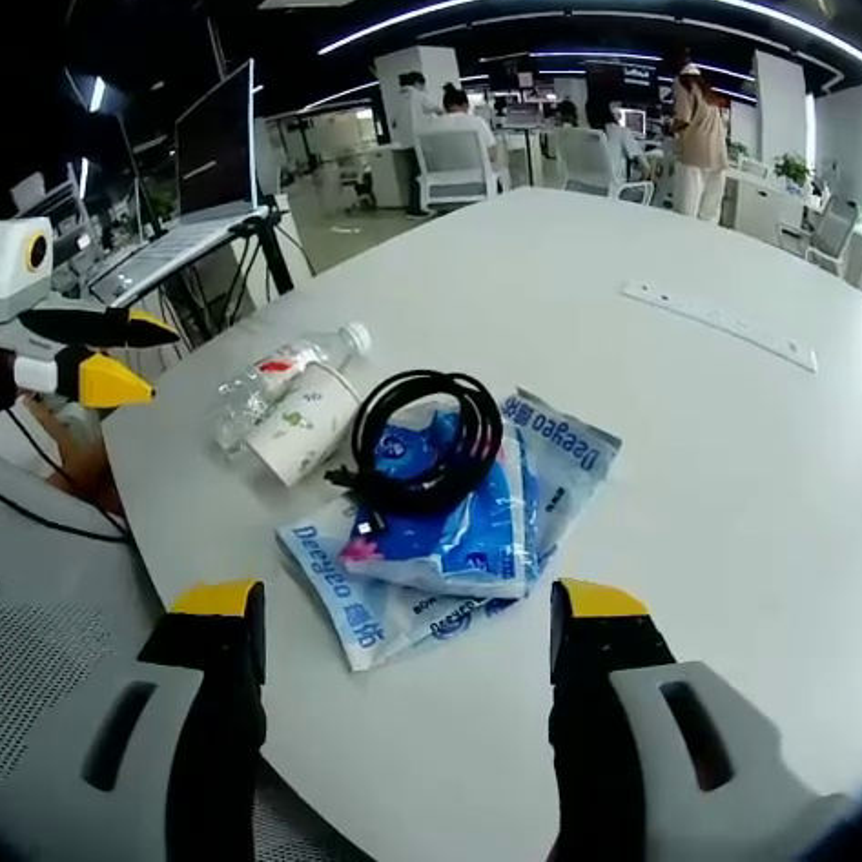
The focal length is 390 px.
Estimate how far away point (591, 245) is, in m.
0.552
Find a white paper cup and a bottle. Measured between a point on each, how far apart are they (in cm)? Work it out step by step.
White paper cup: at (308, 423), depth ~ 26.4 cm
Bottle: at (252, 392), depth ~ 31.0 cm
Offset in the image plane ~ 6.5 cm
Depth offset = 31.0 - 26.4 = 4.6 cm
Distance = sqrt(offset in the image plane**2 + depth offset**2) = sqrt(6.5**2 + 4.6**2) = 8.0 cm
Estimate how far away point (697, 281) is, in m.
0.419
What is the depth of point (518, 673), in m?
0.159
